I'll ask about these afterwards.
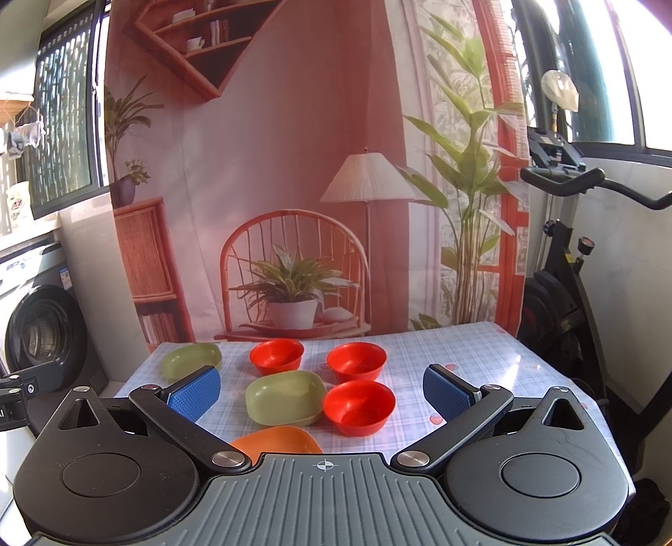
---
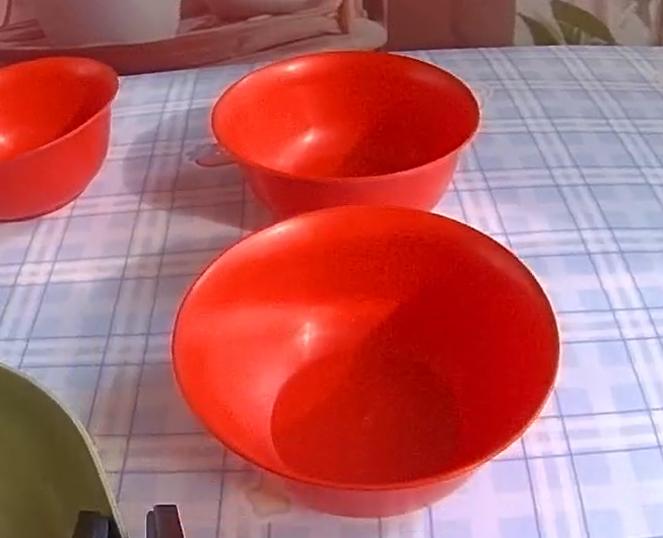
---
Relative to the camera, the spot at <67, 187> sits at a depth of 36.1 centimetres.
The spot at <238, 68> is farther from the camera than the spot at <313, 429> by 24.2 centimetres.
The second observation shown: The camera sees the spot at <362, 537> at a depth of 23.0 centimetres.
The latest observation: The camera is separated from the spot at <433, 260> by 27.3 centimetres.
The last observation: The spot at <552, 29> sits 62.9 centimetres from the camera.
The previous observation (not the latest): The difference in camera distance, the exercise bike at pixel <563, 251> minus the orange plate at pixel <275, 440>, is 29.6 centimetres.
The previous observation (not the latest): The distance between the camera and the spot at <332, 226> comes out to 81.0 centimetres.
